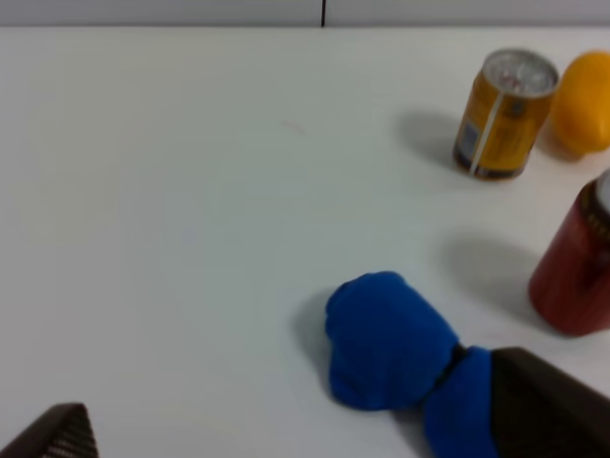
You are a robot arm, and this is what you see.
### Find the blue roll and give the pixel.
388,338

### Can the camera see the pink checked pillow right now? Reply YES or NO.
NO

